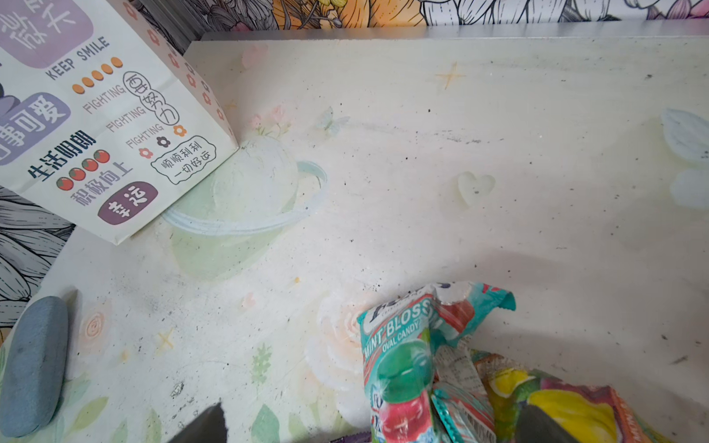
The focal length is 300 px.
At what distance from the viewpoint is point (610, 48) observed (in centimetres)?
28.0

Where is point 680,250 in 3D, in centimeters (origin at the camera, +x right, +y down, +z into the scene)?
(23.1, 1.9, 19.6)

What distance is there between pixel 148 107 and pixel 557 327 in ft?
1.459

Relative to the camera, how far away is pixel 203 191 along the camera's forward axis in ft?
1.395

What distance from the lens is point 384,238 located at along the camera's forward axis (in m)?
0.290

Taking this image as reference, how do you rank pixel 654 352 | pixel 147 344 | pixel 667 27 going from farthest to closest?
pixel 147 344
pixel 667 27
pixel 654 352

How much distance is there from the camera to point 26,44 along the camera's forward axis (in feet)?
0.940

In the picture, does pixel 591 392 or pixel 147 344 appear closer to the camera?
pixel 591 392

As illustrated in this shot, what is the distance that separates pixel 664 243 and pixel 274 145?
1.317ft

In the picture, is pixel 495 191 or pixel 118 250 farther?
pixel 118 250

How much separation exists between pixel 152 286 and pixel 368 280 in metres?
0.295

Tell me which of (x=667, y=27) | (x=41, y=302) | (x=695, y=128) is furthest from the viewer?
(x=41, y=302)

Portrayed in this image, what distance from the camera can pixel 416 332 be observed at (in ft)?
0.557

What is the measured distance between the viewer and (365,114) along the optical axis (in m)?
0.367

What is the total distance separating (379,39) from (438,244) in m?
0.297

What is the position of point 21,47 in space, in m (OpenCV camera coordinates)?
(-0.282, -0.137, 0.287)

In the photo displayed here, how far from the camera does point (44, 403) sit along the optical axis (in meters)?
0.353

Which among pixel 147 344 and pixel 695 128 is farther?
pixel 147 344

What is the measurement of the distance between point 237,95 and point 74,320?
1.236ft

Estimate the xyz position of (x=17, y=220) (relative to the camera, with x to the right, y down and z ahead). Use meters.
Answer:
(-0.533, 0.001, 0.506)

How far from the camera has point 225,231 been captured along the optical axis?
0.377m

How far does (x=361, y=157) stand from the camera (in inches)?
13.48

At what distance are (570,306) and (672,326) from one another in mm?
58
